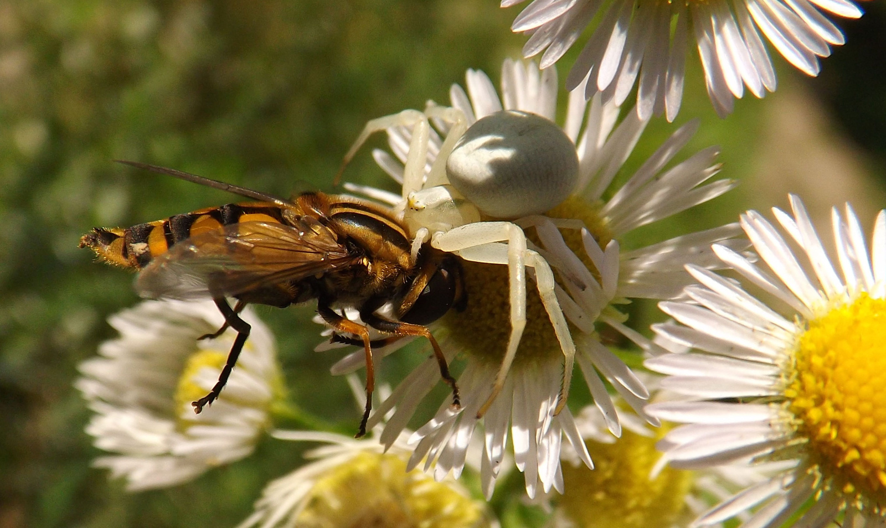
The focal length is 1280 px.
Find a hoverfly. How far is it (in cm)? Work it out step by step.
Pixel: (292, 268)
Edge pixels: (88, 233), (465, 297)
Span in the image = √((465 − 88)² + (297 − 233)²) = 382 px
Real span ≈ 1.2 cm
Depth = focal length × real span ÷ span in the image = 1280 × 1.2 ÷ 382 = 4.0 cm
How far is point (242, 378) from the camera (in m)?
0.048
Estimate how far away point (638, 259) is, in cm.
4.1
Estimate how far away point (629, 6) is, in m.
0.040
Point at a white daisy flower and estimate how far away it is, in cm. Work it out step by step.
Pixel: (547, 244)
Edge pixels: (490, 492), (554, 71)
Span in the image = √((554 − 490)² + (492 − 71)²) = 426 px
Real span ≈ 1.4 cm
Depth = focal length × real span ÷ span in the image = 1280 × 1.4 ÷ 426 = 4.2 cm
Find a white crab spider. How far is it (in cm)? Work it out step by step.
Pixel: (485, 192)
Edge pixels: (446, 107), (565, 402)
Span in the image = √((565 − 446)² + (402 − 107)²) = 318 px
Real span ≈ 1.0 cm
Depth = focal length × real span ÷ span in the image = 1280 × 1.0 ÷ 318 = 4.0 cm
